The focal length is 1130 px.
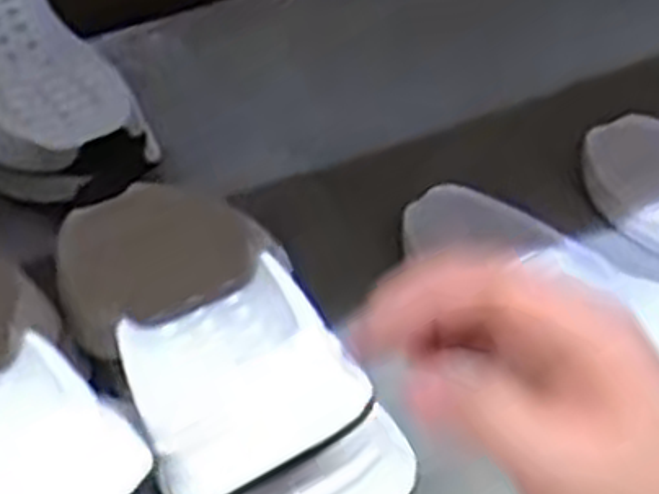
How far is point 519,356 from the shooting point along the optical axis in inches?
12.73

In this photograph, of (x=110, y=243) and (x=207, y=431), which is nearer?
(x=207, y=431)

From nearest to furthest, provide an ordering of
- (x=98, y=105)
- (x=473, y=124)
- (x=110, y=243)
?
(x=110, y=243), (x=98, y=105), (x=473, y=124)

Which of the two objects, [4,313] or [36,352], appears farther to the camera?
[4,313]

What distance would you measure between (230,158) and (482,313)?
70.5cm

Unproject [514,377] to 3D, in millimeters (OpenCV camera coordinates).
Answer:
(52, 37, 327)

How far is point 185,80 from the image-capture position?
1.003 meters

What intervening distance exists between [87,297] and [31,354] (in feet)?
0.454

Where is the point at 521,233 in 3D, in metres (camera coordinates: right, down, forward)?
(0.121, -0.007, 0.738)

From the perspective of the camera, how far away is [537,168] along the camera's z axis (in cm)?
87.9

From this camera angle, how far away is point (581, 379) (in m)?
0.319

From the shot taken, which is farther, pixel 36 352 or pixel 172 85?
pixel 172 85

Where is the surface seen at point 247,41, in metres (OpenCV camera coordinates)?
(-0.073, -0.180, 1.003)

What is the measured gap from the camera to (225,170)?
39.92 inches

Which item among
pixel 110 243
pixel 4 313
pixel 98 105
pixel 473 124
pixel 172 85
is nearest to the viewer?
pixel 4 313

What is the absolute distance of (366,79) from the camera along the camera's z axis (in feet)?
3.287

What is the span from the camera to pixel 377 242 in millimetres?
929

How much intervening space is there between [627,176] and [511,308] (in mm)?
493

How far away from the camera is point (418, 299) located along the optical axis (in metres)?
0.339

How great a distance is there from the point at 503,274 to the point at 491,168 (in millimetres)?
582

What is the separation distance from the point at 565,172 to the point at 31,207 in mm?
393

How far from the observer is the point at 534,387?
1.060 feet

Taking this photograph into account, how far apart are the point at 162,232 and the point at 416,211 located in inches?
7.71
